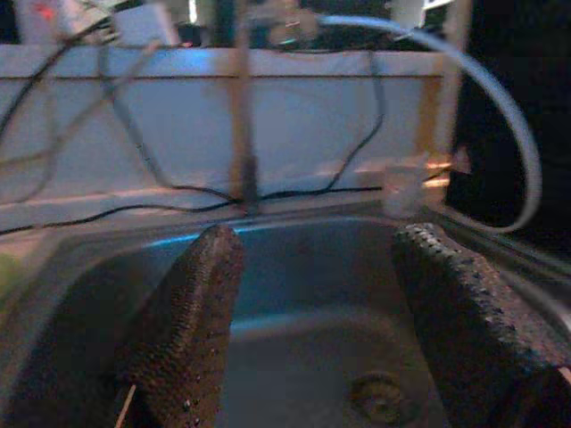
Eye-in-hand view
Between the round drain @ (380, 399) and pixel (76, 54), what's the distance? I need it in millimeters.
572
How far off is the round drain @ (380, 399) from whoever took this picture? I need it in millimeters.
459
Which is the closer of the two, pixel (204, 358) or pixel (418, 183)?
pixel (204, 358)
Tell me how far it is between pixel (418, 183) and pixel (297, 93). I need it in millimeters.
232
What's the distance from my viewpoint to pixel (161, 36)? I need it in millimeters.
450
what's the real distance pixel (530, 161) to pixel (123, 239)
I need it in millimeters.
477
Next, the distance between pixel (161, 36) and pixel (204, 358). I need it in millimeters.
477
